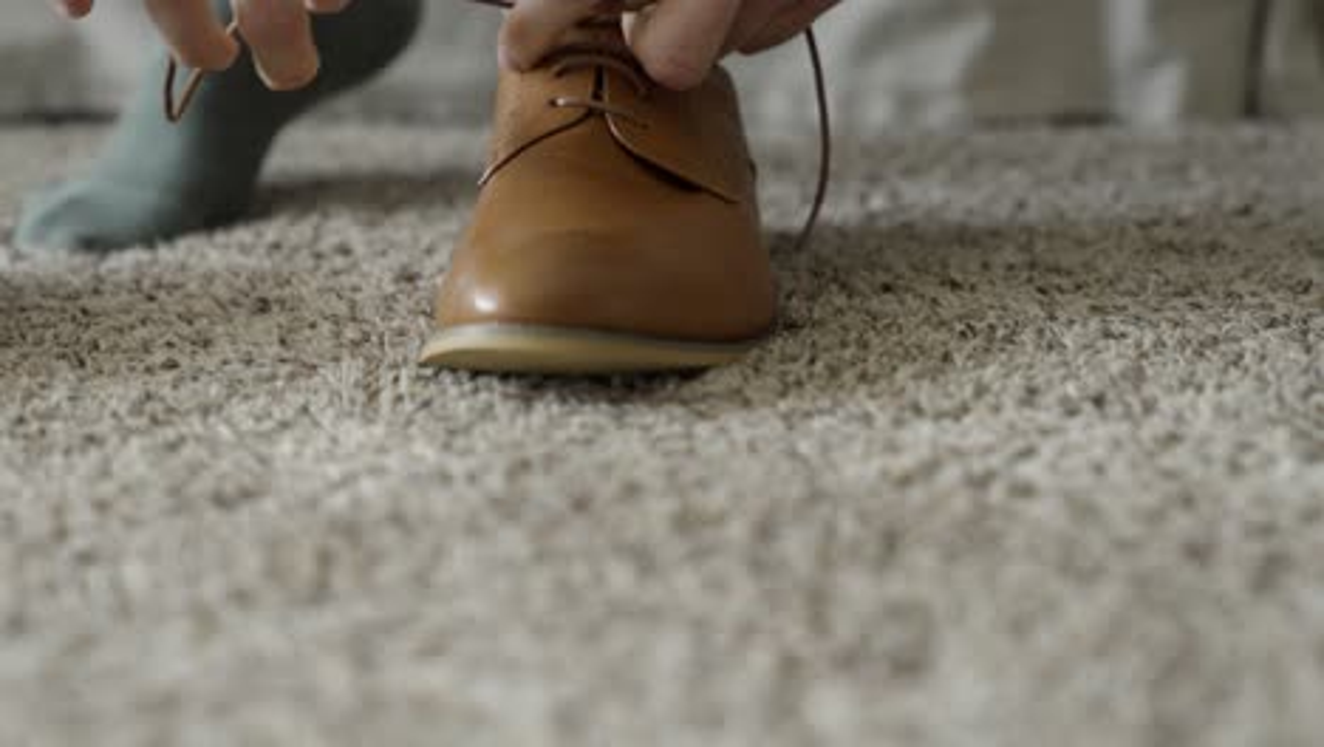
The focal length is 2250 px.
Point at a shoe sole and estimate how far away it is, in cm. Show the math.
Pixel: (570, 352)
Opposite edges: (425, 349), (756, 346)
Size in pixels = √((756 − 425)² + (349 − 346)²) = 331 px
Actual size ≈ 10.0 cm
Distance from the camera = focal length × actual size ÷ size in pixels = 2250 × 10.0 ÷ 331 = 68.0 cm
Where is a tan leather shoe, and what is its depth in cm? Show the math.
Pixel: (609, 230)
Opposite edges: (485, 369), (731, 83)
Size in pixels = √((731 − 485)² + (369 − 83)²) = 377 px
Actual size ≈ 11.9 cm
Distance from the camera = focal length × actual size ÷ size in pixels = 2250 × 11.9 ÷ 377 = 71.0 cm
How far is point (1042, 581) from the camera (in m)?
0.57
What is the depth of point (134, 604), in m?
0.58
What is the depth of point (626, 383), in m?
0.70
